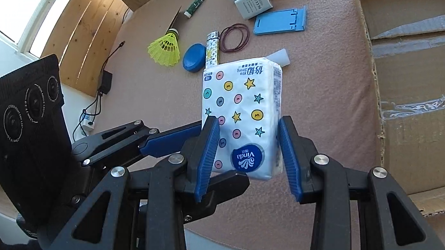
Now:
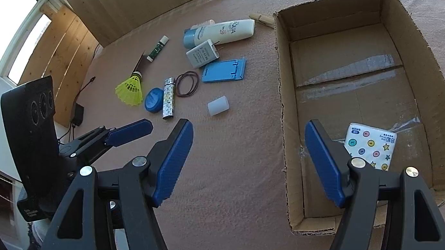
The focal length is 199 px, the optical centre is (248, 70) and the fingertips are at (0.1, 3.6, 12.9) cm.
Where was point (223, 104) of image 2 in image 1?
[283, 58]
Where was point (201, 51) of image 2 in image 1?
out of view
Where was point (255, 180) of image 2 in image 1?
[324, 150]
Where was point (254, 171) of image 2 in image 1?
[323, 140]
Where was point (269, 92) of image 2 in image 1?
[337, 46]
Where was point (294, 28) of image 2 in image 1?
out of view
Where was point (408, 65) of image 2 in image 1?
out of view
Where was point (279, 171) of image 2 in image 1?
[352, 140]
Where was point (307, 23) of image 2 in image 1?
out of view
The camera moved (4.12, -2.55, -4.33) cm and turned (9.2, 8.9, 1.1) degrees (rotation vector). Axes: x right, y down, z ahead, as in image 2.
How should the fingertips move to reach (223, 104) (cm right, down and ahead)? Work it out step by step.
In image 1: (283, 58)
Lens distortion: small
Corrected for the turn = (283, 58) rotated by (-9.2, -8.9, -1.1) degrees = (252, 90)
Shift in x = 252 - 223 = 29 px
Pixels from centre = 252 - 248 = 4 px
Depth = (focal length * move right - pixels from centre * move ahead) / shift = (199 * 4.12 - 4 * (-4.33)) / 29 = (819.88 - (-17.32)) / 29 = 837.2 / 29 = 28.9 cm
Right of the camera: about -3.6 cm
Down from the camera: about 5.1 cm
From the fingertips = (right, down, depth) - fingertips = (-3.6, 5.1, 28.9) - (0.1, 3.6, 12.9) = (-3.7, 1.5, 16.0) cm
Would closing now pinch that exact spot? no
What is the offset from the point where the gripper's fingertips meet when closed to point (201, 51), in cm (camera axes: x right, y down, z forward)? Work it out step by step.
In image 1: out of view, so can't triangulate
Depth: about 33.4 cm
Right of the camera: about -8.1 cm
Down from the camera: about -3.2 cm
From the fingertips = (right, down, depth) - fingertips = (-8.1, -3.2, 33.4) - (0.1, 3.6, 12.9) = (-8.2, -6.8, 20.5) cm
Would closing now pinch that exact spot? no
